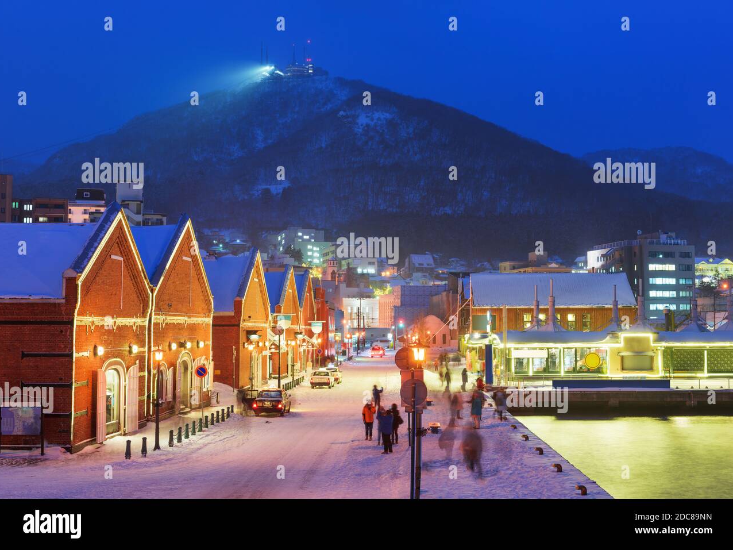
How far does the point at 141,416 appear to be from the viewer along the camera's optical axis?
36.8m

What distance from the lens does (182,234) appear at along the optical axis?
43.3m

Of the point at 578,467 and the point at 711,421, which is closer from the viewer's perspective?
the point at 578,467

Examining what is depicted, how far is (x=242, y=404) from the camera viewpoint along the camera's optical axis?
159 ft

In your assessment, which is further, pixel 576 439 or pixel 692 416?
pixel 692 416

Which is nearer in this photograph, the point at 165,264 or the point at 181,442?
the point at 181,442

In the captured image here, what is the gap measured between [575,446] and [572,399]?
1882cm

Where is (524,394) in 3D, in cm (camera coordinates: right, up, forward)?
(1262, -957, 5957)

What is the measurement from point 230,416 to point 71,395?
571 inches

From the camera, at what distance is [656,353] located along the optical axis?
68.8 m

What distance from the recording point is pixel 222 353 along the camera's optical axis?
55954 mm

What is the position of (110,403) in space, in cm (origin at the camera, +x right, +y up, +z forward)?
(-1141, -574, 3320)

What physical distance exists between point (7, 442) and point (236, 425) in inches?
489

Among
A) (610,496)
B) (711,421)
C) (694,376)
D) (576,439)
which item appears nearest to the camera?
(610,496)

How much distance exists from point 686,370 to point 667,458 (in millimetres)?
33426

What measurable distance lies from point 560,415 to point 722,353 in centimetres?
1932

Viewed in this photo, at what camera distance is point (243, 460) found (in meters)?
27.2

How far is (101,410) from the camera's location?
31.2 m

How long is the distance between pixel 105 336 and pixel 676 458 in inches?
1158

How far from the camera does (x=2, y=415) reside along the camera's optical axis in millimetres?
28396

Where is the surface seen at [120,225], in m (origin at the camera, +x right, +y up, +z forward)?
(-11.26, 2.26, 34.05)

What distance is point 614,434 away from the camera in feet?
161

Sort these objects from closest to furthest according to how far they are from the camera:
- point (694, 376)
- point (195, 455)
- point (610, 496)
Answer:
1. point (610, 496)
2. point (195, 455)
3. point (694, 376)
